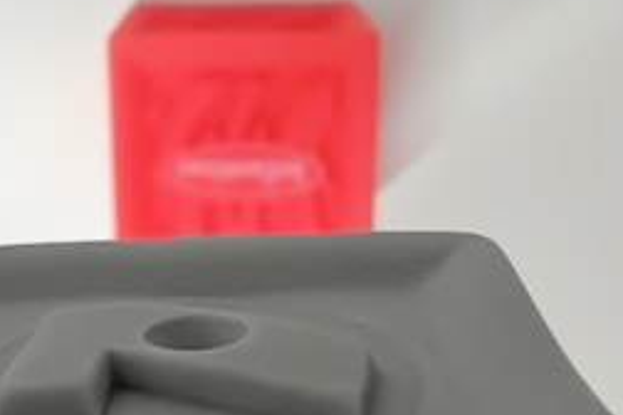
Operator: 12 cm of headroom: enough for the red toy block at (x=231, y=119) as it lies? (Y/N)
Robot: Y
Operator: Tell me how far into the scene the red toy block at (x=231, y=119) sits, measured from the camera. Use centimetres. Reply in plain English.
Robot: 25.0 cm, roughly.
